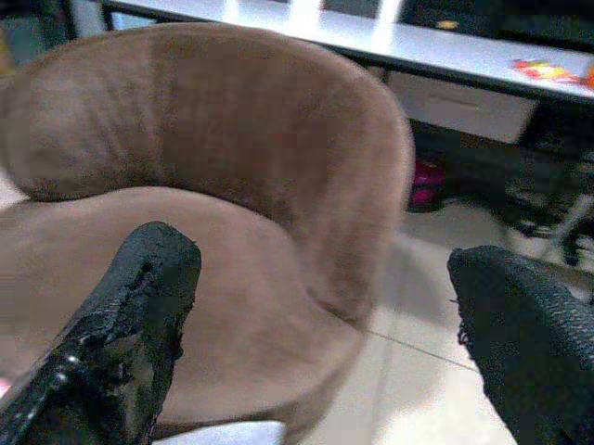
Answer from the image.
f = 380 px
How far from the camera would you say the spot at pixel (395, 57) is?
84.8 centimetres.

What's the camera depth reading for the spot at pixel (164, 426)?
49.6 centimetres.

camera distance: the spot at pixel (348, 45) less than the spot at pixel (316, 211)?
No.

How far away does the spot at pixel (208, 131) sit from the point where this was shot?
84.1 centimetres.

